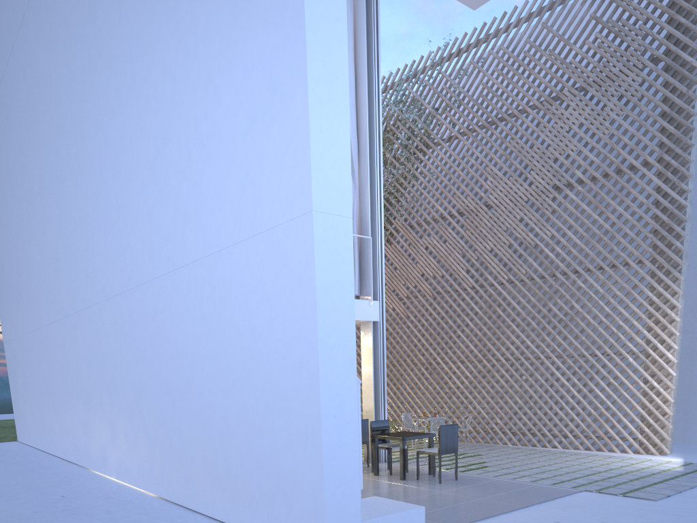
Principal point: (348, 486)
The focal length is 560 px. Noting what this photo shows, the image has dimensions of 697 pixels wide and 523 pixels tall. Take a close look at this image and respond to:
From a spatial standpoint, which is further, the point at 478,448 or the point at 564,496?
the point at 478,448

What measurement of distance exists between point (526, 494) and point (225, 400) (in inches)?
76.4

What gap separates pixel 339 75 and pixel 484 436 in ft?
14.7

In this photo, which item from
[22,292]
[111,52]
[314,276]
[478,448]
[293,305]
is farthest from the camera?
[22,292]

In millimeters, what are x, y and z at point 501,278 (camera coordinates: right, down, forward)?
(1573, -2140, 5766)

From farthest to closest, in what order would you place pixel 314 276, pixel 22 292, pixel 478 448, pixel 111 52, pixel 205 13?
1. pixel 22 292
2. pixel 478 448
3. pixel 111 52
4. pixel 205 13
5. pixel 314 276

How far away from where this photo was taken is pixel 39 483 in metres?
4.59

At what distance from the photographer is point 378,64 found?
4463mm

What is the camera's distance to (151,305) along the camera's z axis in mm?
3459

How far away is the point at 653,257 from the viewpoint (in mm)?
4821

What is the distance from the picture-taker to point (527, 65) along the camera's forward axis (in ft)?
17.4

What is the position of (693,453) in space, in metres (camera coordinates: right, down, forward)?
(3.10, -0.30, 5.04)

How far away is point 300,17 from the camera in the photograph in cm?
199

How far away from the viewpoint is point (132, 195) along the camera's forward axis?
3444 mm

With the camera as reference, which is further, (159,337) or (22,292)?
(22,292)

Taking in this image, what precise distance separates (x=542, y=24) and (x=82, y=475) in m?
5.80

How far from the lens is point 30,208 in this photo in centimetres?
555

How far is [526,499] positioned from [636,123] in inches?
187

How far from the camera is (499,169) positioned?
18.6 feet

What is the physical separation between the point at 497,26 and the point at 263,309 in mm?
5092

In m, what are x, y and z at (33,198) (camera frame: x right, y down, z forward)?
(-3.04, -2.78, 5.40)

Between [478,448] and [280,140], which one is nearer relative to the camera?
[280,140]

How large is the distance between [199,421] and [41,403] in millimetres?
4353
